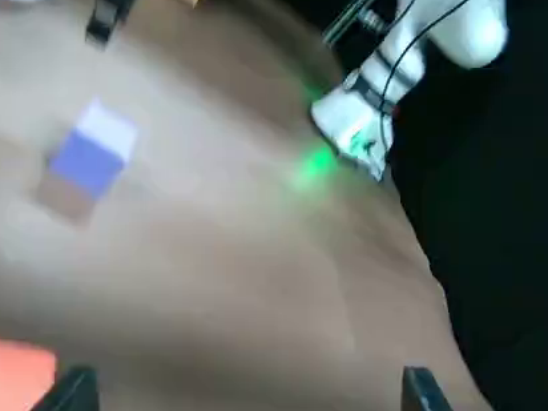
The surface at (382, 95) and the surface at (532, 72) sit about 0.288 meters from each other.
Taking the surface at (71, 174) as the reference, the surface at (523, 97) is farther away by 0.455 meters.
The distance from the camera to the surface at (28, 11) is 0.684 meters.
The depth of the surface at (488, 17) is 0.944 meters.
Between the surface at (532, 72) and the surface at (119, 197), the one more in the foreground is the surface at (119, 197).
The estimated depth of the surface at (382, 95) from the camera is 1.056 meters.
